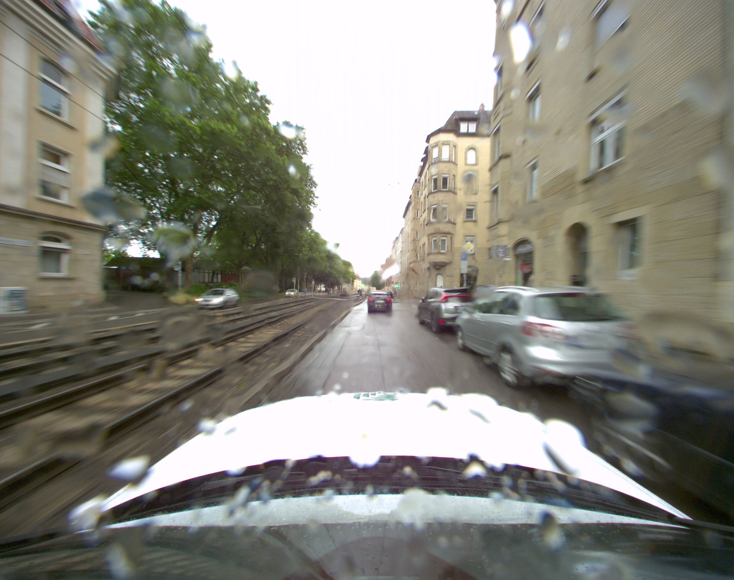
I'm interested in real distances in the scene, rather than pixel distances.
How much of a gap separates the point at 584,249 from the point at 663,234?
3.28 meters

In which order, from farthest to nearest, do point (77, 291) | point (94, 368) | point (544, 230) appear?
point (77, 291) → point (544, 230) → point (94, 368)

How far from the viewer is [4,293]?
38.5ft

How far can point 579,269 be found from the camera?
9.74 m

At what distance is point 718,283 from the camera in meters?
5.37

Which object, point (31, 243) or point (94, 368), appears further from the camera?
point (31, 243)

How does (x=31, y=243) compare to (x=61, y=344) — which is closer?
(x=61, y=344)

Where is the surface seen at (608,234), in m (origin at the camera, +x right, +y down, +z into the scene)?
(6.80, -1.52, 7.89)

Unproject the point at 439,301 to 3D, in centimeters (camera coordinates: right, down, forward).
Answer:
(232, 44, 940)

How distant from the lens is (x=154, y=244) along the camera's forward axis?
3557 cm

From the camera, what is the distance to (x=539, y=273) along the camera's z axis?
36.8 feet

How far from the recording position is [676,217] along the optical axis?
6115 mm

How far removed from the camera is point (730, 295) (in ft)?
17.0

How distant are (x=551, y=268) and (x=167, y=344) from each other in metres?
12.6

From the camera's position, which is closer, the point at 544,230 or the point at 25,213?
the point at 544,230

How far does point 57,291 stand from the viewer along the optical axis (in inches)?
555

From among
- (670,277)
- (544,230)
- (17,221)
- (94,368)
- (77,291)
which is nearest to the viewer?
(94,368)

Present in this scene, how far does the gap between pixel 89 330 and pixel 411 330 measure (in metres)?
11.1

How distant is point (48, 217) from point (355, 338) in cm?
1679

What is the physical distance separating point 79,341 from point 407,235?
57313 mm

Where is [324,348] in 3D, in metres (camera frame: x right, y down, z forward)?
(-1.22, 1.53, 7.12)

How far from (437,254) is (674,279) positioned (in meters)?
24.6

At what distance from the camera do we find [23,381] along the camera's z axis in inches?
155
